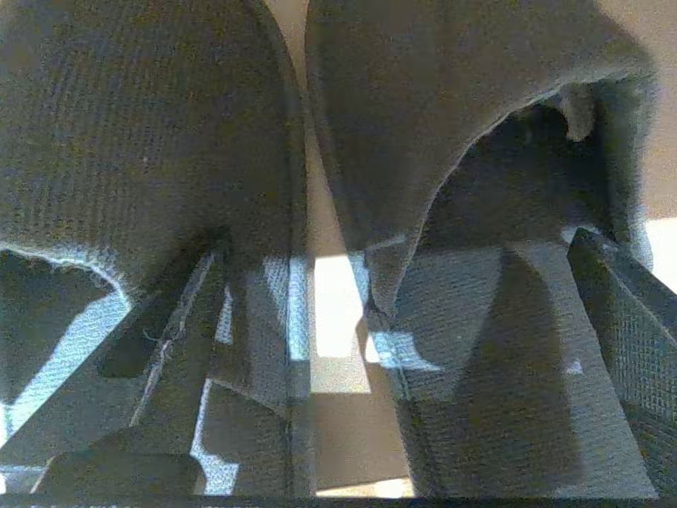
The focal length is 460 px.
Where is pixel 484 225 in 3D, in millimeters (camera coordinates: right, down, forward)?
(48, -9, 148)

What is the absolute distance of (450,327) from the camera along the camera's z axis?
0.471 ft

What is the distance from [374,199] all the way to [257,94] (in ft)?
0.164

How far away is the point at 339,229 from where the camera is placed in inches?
6.62

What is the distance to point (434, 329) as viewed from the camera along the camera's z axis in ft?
0.476

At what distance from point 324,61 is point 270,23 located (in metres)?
0.024

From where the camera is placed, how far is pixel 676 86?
0.533ft

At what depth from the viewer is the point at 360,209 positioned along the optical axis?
159 mm

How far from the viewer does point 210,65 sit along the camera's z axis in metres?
0.130

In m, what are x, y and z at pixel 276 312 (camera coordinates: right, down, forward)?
(-0.020, 0.019, 0.150)

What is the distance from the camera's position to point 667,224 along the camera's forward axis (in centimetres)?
16.2

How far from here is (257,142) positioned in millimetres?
144

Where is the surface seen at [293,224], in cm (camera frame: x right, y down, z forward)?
(-1.5, -1.0, 15.6)

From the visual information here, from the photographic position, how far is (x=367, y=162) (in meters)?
0.154

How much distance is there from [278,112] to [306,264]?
5.2 centimetres

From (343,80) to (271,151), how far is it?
3.6cm

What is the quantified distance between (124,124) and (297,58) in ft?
0.257

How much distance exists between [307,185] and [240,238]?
4.0 cm
